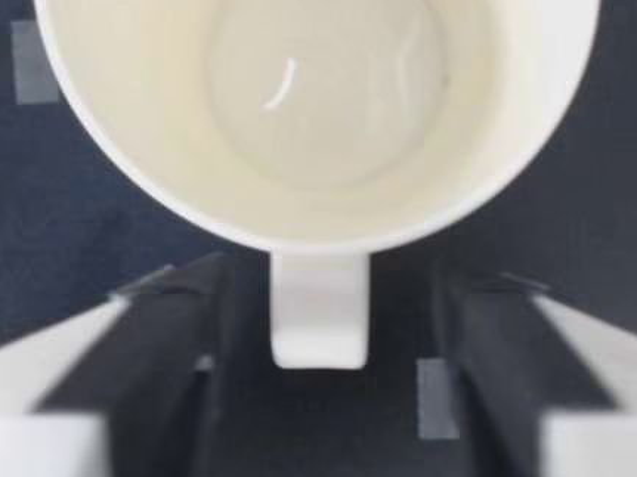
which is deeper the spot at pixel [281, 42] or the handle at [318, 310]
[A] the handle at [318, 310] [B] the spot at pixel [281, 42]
B
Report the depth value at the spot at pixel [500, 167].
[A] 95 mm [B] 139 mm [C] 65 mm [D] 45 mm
B
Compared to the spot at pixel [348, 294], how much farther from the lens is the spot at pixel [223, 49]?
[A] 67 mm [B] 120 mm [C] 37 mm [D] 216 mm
A
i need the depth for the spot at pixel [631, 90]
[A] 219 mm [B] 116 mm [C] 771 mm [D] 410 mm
A
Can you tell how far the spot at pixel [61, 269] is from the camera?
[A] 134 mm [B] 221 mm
B
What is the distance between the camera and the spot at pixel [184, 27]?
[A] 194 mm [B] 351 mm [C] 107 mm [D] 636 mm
A
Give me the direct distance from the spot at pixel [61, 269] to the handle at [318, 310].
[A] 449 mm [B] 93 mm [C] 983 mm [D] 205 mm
B
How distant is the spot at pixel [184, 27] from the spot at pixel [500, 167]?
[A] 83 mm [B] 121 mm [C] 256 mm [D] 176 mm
A
